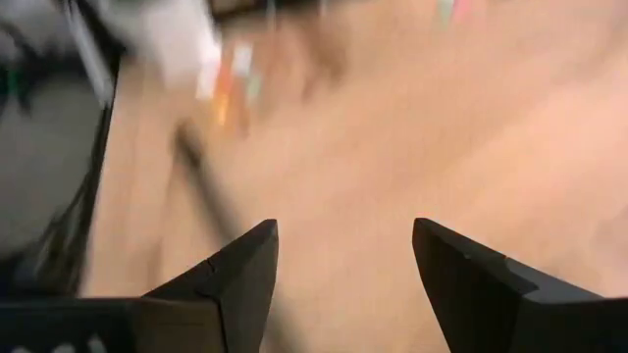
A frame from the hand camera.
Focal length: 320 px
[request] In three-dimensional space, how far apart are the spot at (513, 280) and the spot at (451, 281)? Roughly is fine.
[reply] about 2 cm
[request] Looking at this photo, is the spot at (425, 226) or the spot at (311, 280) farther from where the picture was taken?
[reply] the spot at (311, 280)
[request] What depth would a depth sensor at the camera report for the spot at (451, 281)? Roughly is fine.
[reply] about 8 cm
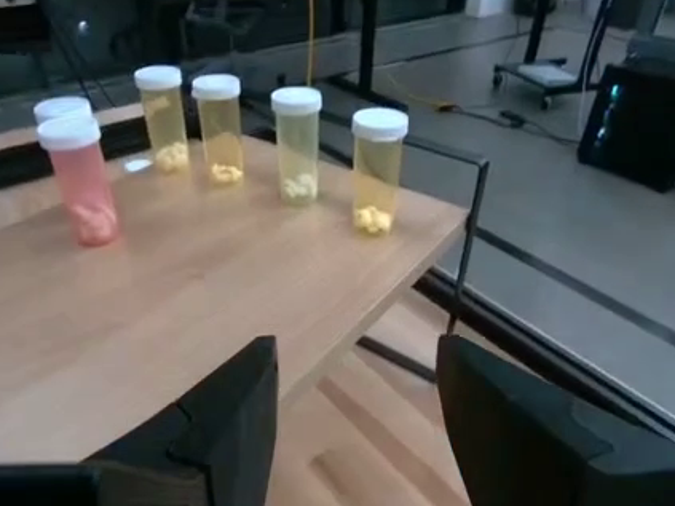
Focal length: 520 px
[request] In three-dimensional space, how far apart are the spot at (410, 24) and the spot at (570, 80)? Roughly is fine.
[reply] about 230 cm
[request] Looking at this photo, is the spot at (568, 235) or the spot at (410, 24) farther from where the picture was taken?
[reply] the spot at (410, 24)
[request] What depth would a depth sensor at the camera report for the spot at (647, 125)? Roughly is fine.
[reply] about 261 cm
